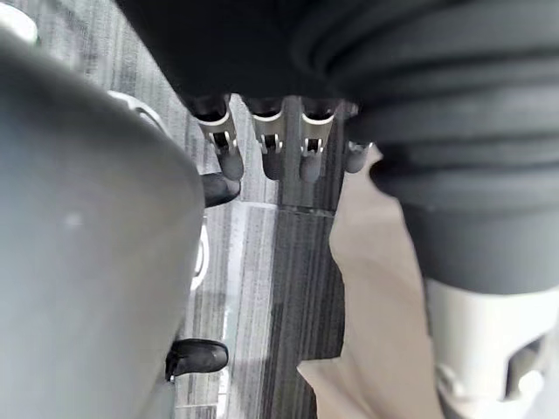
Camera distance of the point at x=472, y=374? Around 0.063 meters
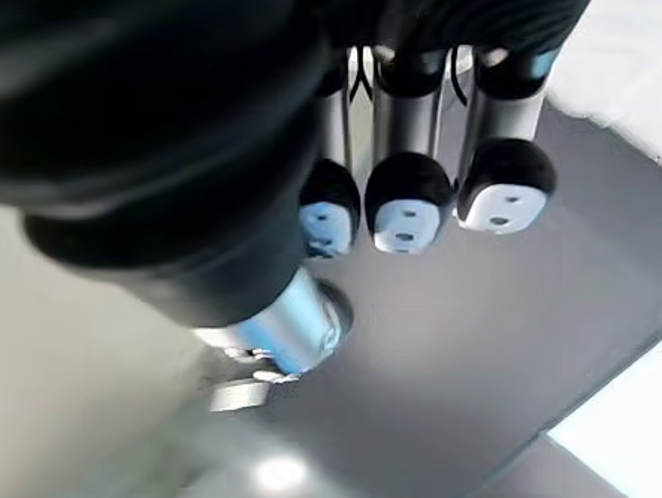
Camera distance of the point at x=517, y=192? Around 0.139 meters
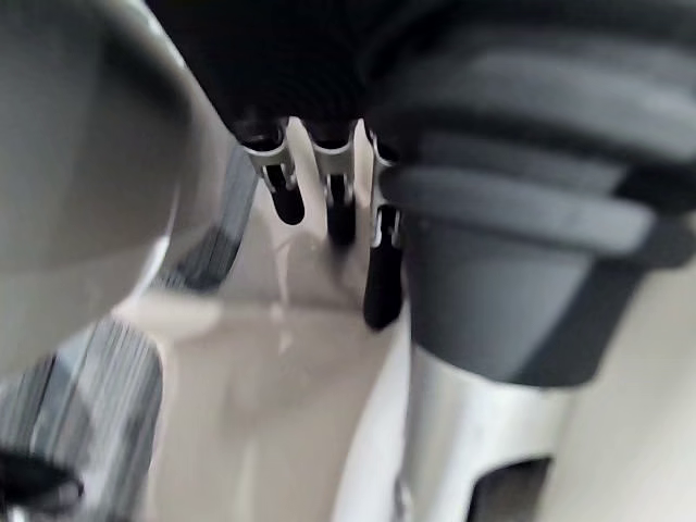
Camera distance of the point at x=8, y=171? Around 0.117 meters
